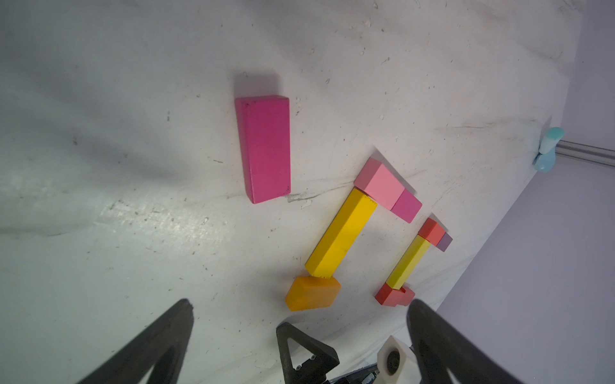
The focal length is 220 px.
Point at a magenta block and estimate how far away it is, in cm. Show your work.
Position in the image: (265, 149)
Opposite edges: (261, 96), (269, 199)
Size in pixels = sqrt((269 - 261)^2 + (199 - 96)^2) = 103 px
True size ≈ 6.1 cm
Depth = focal length * true size / size in pixels = 220 * 6.1 / 103 = 13.0 cm
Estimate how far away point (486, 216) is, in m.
0.520
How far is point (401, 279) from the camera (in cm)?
34.5
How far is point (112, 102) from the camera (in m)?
0.098
